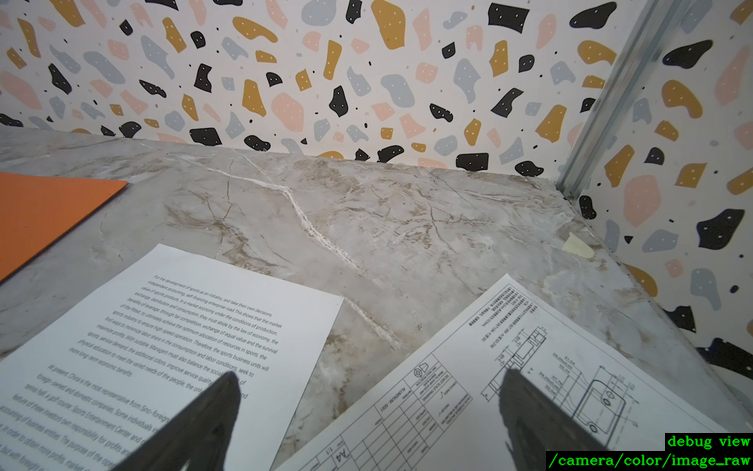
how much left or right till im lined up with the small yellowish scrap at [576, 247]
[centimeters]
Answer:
Roughly 24.6 cm to the right.
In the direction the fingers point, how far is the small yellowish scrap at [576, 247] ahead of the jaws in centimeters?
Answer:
Roughly 20.7 cm.
